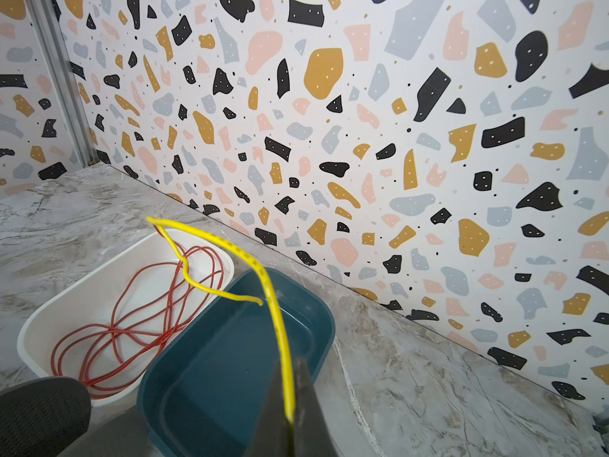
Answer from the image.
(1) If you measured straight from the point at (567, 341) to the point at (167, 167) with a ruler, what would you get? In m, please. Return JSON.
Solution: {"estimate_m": 0.806}
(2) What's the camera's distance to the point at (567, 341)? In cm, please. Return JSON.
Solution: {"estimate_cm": 43.0}
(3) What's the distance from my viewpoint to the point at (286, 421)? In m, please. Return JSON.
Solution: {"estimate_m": 0.067}
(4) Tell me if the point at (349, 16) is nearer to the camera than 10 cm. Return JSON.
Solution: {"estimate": false}
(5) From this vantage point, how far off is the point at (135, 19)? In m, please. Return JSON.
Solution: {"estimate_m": 0.430}
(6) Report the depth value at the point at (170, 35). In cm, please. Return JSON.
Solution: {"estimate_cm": 42.2}
